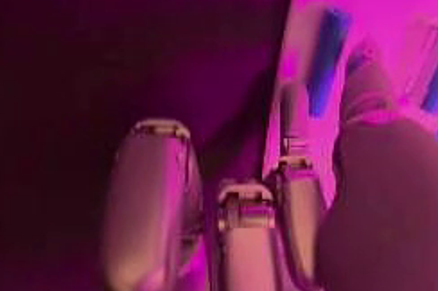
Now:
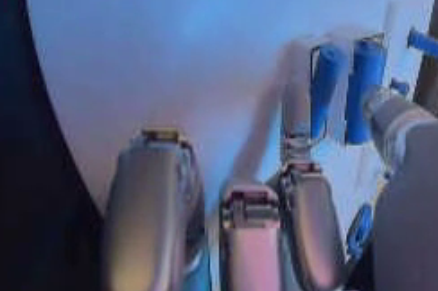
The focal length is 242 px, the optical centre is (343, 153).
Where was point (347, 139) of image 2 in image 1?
[425, 103]
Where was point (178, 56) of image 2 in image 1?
out of view
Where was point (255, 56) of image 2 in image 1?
[404, 8]
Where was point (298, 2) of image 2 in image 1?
out of view
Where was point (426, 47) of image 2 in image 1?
out of view
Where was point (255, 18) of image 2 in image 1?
out of view
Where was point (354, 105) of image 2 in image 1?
out of view
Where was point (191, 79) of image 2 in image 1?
out of view
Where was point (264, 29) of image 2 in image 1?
out of view
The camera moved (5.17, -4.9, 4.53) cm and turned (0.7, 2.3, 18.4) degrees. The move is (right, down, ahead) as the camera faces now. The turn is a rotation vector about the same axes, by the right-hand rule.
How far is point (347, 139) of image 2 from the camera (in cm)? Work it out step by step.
In image 1: (425, 103)
Lens distortion: too large to triangulate
Depth ≈ 18.3 cm
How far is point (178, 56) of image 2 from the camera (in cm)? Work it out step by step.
In image 1: out of view, so can't triangulate
Depth ≈ 7.9 cm
